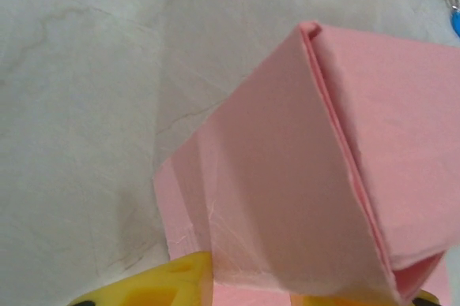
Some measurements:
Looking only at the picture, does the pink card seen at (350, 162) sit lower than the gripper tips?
no

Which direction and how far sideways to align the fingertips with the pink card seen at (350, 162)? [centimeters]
1.8 centimeters right

